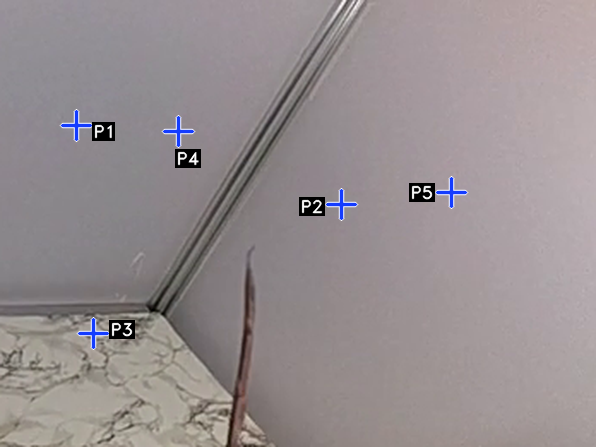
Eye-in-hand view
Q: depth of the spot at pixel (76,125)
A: around 670 millimeters
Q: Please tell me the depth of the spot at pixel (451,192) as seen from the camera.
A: around 786 millimeters
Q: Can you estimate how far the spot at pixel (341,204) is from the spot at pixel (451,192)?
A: around 171 millimeters
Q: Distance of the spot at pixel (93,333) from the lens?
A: around 805 millimeters
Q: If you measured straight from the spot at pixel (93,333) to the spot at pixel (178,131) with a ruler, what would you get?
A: around 324 millimeters
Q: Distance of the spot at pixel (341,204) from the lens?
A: around 872 millimeters
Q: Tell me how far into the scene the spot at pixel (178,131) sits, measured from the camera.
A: around 808 millimeters
